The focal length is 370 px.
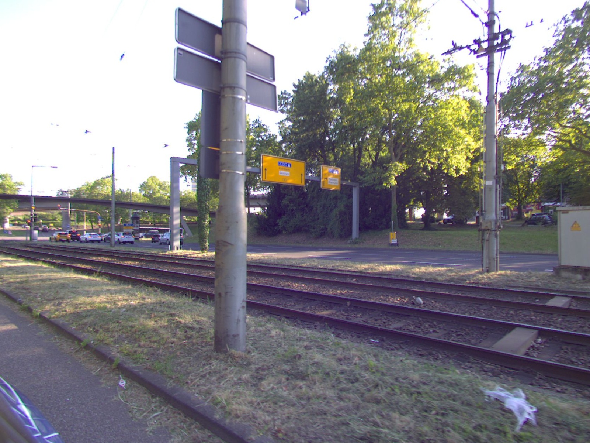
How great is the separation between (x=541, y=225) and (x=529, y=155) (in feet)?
58.5

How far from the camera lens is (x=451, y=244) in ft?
95.8

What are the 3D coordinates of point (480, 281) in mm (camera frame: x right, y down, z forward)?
(4926, 1540, 9530)

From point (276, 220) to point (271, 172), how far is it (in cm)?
1905

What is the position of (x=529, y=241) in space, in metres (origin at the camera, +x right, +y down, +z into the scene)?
(17.34, 1.42, 26.36)

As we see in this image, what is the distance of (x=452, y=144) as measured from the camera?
32441mm

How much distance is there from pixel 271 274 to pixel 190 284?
3147 millimetres

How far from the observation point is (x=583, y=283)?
834 centimetres

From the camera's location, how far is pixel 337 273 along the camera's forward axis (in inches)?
495

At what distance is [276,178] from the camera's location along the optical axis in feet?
93.5

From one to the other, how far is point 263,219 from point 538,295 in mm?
39912

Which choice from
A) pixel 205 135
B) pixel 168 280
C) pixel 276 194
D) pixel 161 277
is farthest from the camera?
pixel 276 194

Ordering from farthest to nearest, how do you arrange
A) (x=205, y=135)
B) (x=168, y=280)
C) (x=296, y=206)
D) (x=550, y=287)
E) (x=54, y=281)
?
(x=296, y=206)
(x=168, y=280)
(x=54, y=281)
(x=550, y=287)
(x=205, y=135)

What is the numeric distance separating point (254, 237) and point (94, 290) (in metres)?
40.5

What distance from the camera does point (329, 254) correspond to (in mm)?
24407

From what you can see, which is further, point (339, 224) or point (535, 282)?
point (339, 224)

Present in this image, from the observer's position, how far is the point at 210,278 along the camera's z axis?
1080 centimetres

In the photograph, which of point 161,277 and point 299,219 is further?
point 299,219

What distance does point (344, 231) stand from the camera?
1483 inches

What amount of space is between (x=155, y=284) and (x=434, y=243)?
25807 mm

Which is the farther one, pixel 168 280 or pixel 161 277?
pixel 161 277

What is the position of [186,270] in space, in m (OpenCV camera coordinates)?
(-4.22, 1.84, 14.57)

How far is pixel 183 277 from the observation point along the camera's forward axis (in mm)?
11898
